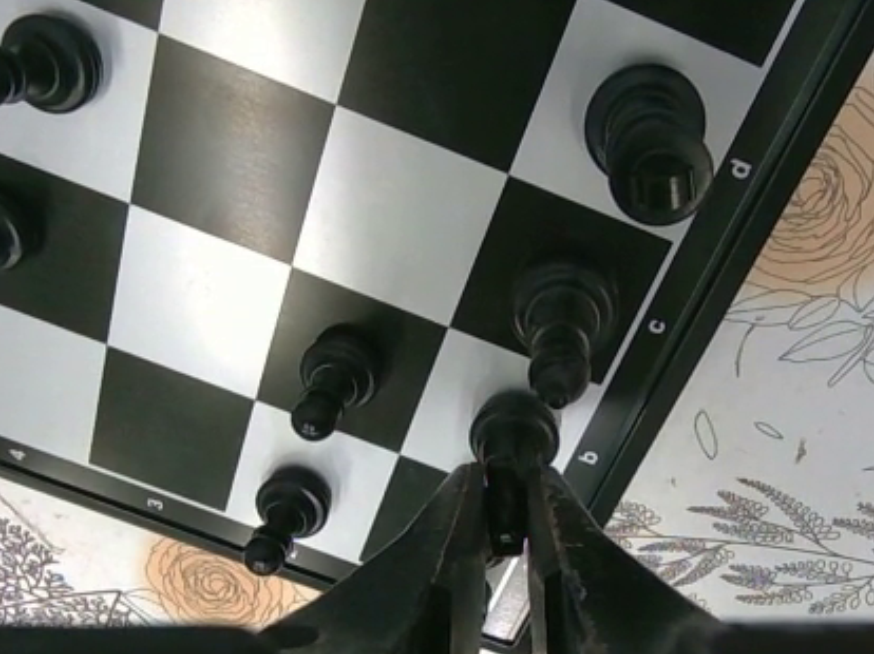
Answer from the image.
| the black pawn seen at <45, 66> ahead of fingertips along the gripper's pointing direction | 0.04 metres |
| sideways move to the black pawn seen at <45, 66> | 0.07 metres left |
| approach-axis distance from the jaw tips to the black-and-white checkered chessboard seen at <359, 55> | 0.05 metres |
| sideways move to the black-and-white checkered chessboard | 0.02 metres left |
